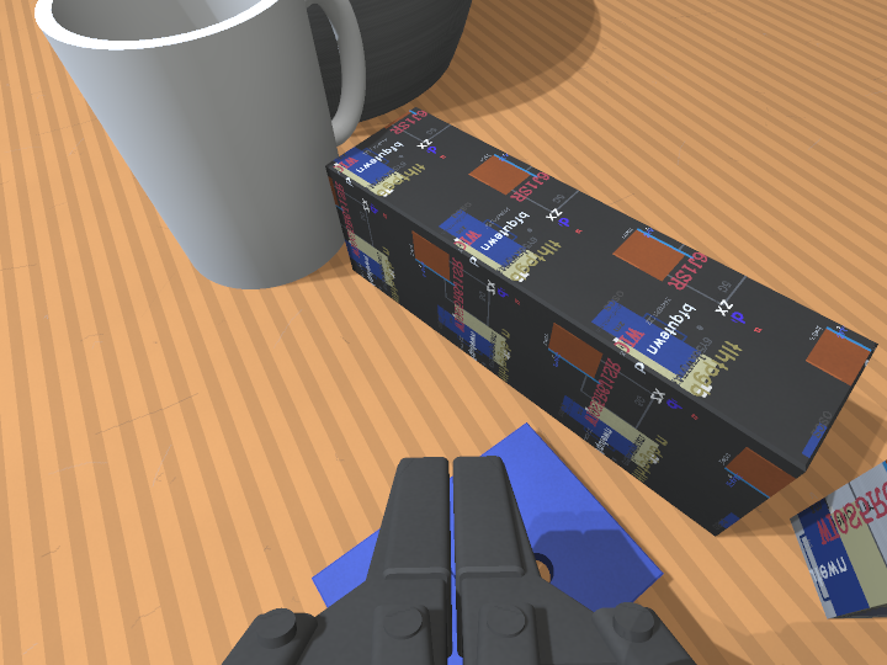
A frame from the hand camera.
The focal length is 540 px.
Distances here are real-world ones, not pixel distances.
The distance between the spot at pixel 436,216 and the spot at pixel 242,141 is 6 centimetres.
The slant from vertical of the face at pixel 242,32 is 0°.
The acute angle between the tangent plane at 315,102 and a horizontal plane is 90°.
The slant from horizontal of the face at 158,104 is 90°.
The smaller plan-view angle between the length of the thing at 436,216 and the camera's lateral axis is 43°.
